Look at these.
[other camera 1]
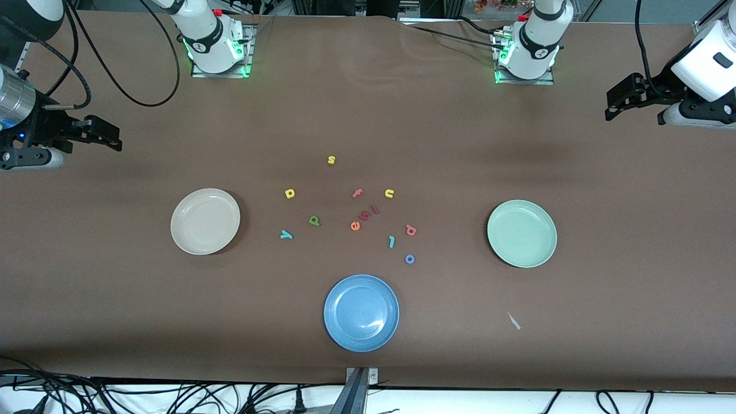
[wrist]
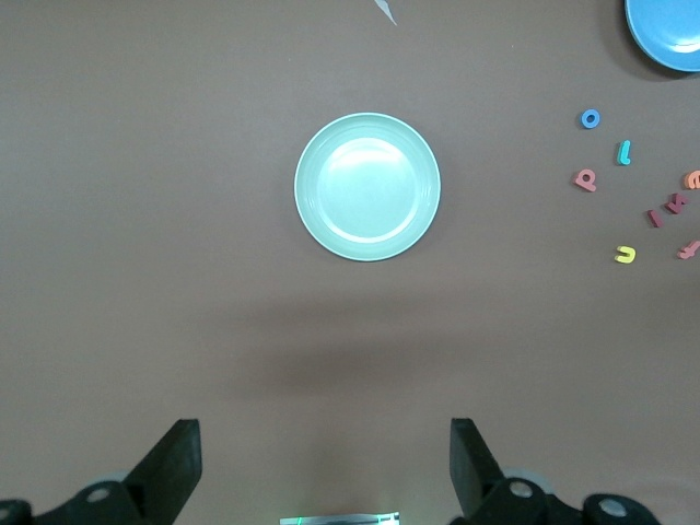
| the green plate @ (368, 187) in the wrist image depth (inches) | 23 |
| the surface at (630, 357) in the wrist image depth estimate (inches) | 26 |
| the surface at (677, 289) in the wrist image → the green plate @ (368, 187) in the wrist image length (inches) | 19 |
